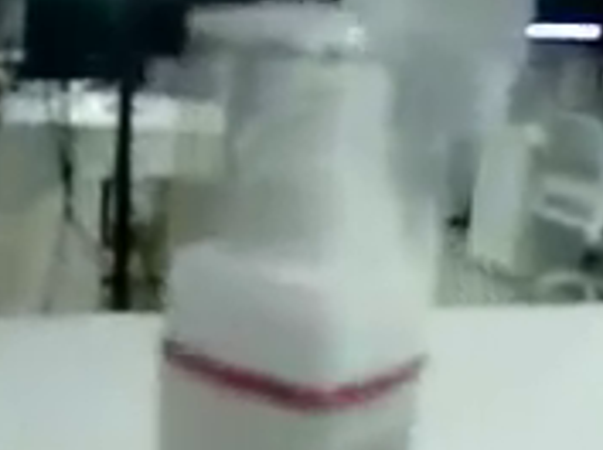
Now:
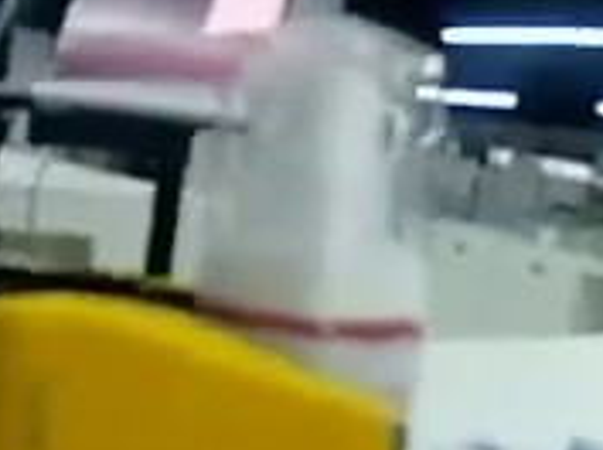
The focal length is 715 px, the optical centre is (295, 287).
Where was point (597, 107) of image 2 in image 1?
out of view
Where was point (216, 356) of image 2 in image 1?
moved
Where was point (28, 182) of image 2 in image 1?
[178, 127]
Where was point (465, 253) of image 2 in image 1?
out of view
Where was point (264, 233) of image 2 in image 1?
moved
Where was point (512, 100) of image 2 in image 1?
out of view
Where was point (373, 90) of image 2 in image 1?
moved
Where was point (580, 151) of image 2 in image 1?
out of view
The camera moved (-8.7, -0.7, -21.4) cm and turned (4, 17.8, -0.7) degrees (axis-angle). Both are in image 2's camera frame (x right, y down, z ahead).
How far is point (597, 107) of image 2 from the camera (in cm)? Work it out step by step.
Same point in image 1: out of view, so can't triangulate
Estimated depth ~ 498.4 cm
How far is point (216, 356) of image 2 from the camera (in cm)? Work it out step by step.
Same point in image 1: it moved, so can't triangulate
Estimated depth ~ 7.7 cm
